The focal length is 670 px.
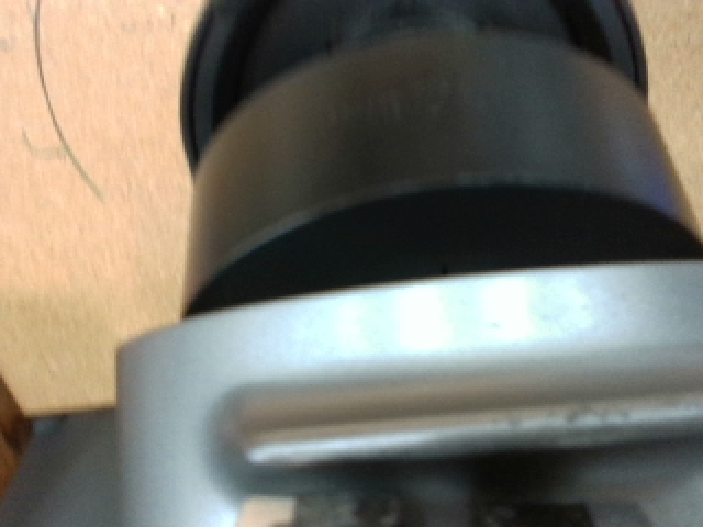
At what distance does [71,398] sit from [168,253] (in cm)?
18.4

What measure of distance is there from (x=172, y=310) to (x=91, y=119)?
0.165m

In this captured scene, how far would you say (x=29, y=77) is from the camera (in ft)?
1.446

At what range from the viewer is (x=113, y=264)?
0.521 metres

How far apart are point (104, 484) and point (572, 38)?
492mm

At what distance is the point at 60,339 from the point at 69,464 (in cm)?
10.3

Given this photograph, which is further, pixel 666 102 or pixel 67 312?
pixel 67 312

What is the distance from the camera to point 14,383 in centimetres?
58.4

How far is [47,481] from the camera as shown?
546 millimetres

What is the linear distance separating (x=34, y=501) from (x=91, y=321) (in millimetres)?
147

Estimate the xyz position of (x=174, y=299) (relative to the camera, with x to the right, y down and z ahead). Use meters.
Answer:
(-0.151, 0.030, 0.541)

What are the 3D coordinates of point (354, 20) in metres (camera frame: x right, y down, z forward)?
(-0.002, -0.060, 0.166)

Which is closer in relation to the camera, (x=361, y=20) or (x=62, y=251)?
(x=361, y=20)

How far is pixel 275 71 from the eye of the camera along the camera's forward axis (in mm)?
173

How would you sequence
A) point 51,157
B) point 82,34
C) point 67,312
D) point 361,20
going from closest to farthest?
point 361,20 < point 82,34 < point 51,157 < point 67,312

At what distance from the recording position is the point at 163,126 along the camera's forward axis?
0.460m

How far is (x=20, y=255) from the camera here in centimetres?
51.4

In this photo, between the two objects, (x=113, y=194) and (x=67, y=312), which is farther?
(x=67, y=312)

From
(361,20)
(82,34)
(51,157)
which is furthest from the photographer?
(51,157)

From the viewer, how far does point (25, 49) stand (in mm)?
430

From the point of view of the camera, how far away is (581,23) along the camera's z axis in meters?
0.166

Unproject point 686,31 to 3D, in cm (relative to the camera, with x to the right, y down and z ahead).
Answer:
(20.7, -14.7, 43.2)

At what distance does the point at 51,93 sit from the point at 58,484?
306mm
